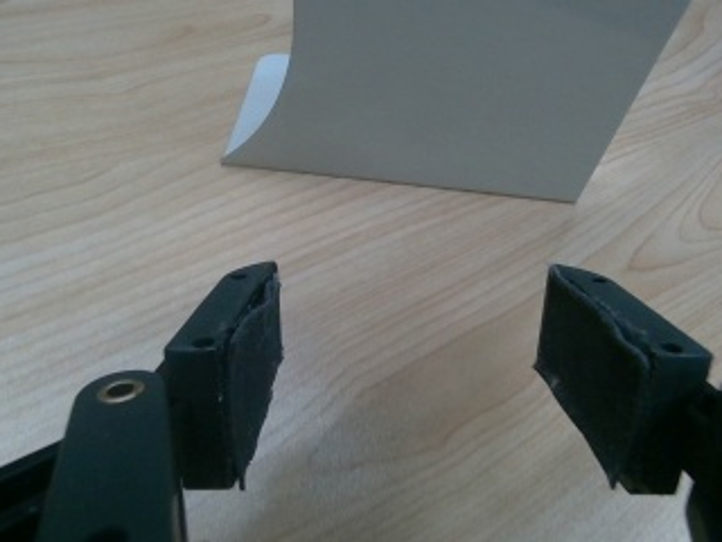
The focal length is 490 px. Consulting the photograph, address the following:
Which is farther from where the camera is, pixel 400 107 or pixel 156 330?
pixel 400 107

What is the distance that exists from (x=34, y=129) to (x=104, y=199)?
51mm

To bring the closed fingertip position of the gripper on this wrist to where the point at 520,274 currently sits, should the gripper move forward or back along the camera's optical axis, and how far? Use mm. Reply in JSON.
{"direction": "forward", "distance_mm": 49}

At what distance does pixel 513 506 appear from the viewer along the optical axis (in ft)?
0.38

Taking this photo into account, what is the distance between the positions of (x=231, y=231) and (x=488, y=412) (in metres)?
0.10

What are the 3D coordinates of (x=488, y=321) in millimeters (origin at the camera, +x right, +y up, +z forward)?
(39, -15, 149)

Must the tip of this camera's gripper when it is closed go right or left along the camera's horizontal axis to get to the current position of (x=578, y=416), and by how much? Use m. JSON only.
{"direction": "right", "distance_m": 0.028}

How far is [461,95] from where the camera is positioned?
16.3 centimetres

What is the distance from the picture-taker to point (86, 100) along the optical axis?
0.20 m

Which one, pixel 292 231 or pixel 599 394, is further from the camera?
pixel 292 231

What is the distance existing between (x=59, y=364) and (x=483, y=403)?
0.368 ft

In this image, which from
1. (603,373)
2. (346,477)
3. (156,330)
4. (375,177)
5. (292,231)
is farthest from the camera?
(375,177)

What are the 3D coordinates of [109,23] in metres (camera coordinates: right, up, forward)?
(-0.125, 0.123, 0.243)

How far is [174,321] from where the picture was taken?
139 mm

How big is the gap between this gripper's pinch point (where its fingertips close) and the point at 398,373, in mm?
30

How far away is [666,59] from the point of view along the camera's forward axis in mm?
279

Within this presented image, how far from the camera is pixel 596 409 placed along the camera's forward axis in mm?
80

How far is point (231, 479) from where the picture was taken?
0.07m

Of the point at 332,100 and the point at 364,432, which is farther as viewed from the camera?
the point at 332,100

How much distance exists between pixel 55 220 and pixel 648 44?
19.5 centimetres

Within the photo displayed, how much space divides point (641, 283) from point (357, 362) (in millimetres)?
103

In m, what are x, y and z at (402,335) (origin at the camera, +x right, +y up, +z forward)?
(0.012, -0.019, 0.143)

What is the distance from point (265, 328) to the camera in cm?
8.8

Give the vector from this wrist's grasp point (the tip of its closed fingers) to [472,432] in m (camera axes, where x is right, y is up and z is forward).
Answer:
(0.019, -0.034, 0.013)

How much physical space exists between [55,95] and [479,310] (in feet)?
0.62

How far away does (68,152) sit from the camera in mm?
180

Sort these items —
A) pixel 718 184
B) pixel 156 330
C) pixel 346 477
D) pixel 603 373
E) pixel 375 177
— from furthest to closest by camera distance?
pixel 718 184 → pixel 375 177 → pixel 156 330 → pixel 346 477 → pixel 603 373
